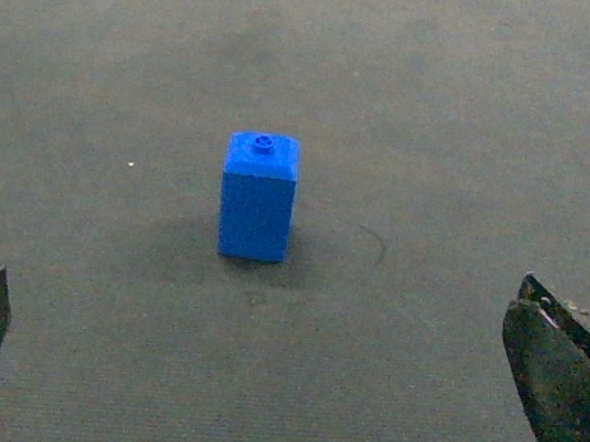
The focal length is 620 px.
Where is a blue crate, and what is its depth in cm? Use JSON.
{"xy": [258, 186], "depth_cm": 36.7}
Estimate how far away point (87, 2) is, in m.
0.815
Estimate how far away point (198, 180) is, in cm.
47.1
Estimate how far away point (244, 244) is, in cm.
39.3
